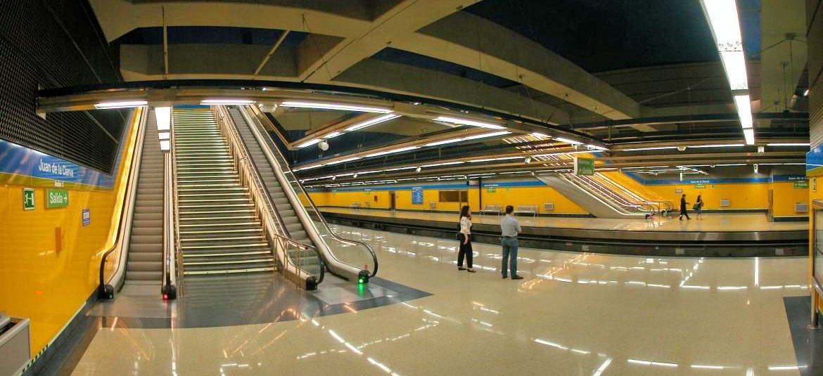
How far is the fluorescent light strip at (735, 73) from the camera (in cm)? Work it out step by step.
Opposite edges: (731, 51), (737, 90)
True size ~ 35.4 cm
Apparent size = sqrt((737 - 731)**2 + (90 - 51)**2) = 39 px
Focal length ~ 450 px
Distance from the camera = focal length * true size / apparent size = 450 * 35.4 / 39 = 408.5 cm
